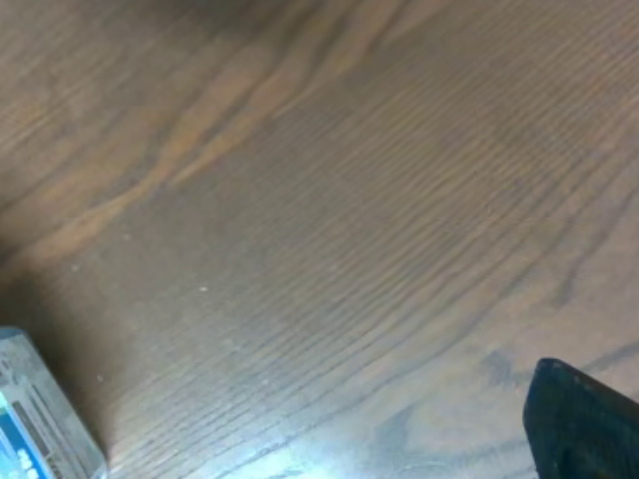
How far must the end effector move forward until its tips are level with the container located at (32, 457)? 12.2 cm
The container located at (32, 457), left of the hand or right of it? left
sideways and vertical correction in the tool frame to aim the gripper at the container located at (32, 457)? 10.4 cm left and 15.8 cm down
